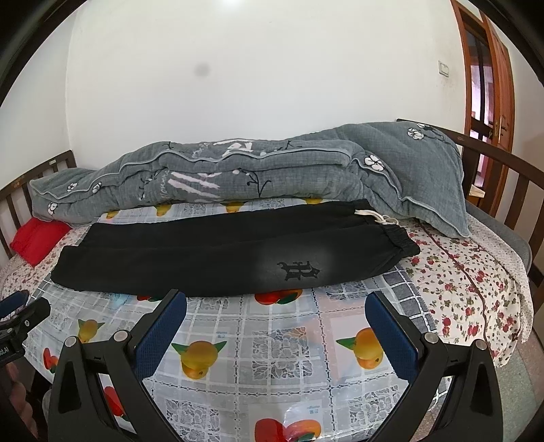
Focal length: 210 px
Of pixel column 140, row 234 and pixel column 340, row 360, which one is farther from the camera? Looks like pixel column 140, row 234.
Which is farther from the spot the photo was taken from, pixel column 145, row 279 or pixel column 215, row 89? Pixel column 215, row 89 is the more distant one.
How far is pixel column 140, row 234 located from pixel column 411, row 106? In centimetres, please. Somewhere around 122.4 cm.
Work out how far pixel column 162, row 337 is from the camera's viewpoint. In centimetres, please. About 7.6 cm from the camera.
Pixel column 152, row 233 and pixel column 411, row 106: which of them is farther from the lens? Probably pixel column 411, row 106.
